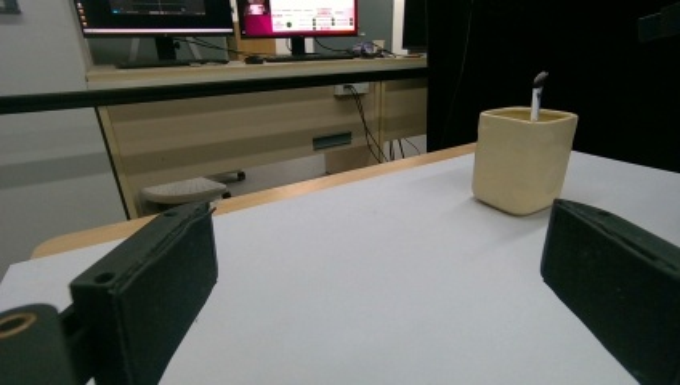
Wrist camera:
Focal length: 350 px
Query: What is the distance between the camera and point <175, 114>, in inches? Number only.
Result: 51.3
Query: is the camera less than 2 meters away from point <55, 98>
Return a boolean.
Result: true
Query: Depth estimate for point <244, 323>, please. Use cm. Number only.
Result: 25.3
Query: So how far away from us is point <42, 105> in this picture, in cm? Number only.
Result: 85.3
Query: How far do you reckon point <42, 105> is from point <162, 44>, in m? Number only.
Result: 0.900
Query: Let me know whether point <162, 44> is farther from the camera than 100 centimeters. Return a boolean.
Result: true
